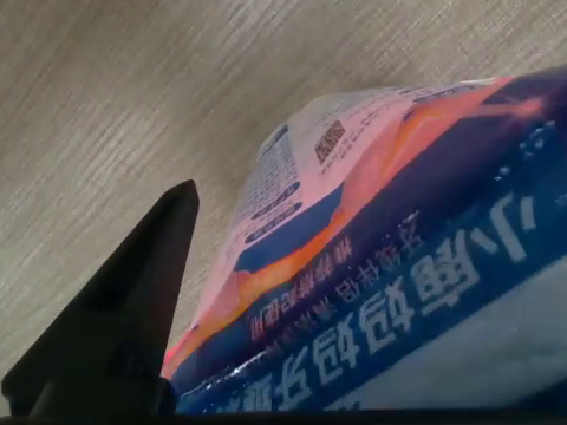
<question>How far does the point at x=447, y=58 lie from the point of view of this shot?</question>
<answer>7.6 in</answer>
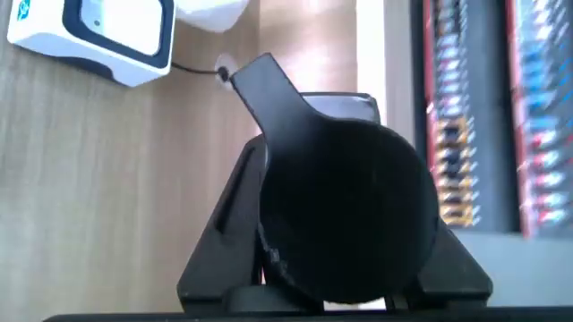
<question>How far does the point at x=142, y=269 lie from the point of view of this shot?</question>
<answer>13.4 in</answer>
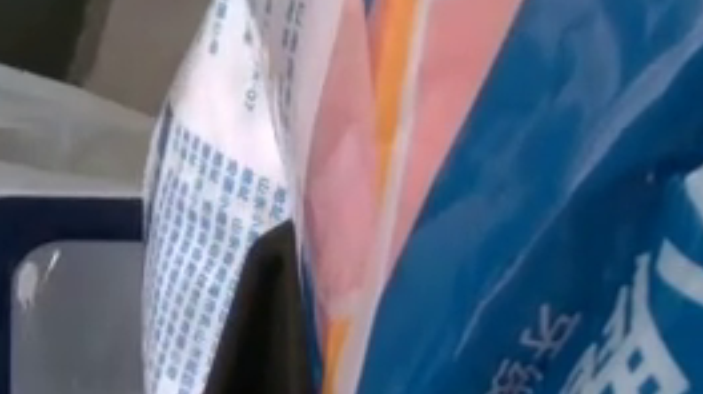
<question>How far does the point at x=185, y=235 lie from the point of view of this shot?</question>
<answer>4.8 in</answer>
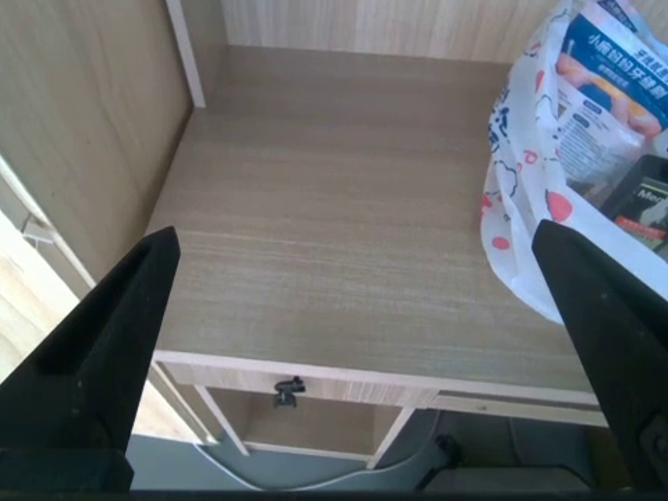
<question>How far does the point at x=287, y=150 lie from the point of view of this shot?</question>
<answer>21.0 in</answer>
